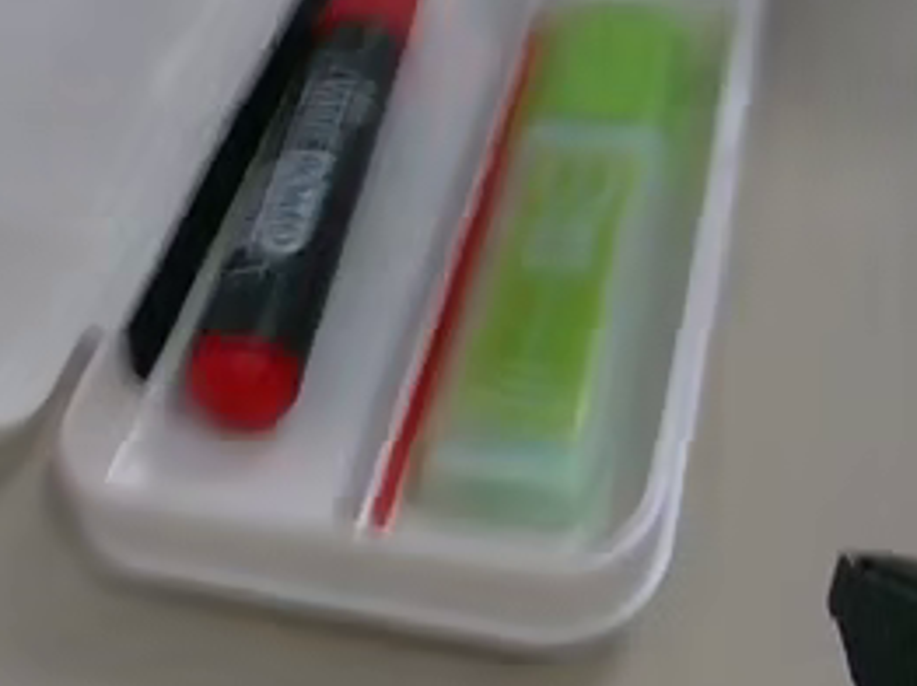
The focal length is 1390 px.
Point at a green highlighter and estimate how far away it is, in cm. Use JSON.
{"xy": [537, 400], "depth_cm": 19.3}
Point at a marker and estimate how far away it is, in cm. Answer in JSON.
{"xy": [257, 337], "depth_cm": 20.9}
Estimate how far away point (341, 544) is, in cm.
18.0
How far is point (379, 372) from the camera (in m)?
0.22
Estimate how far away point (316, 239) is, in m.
0.22
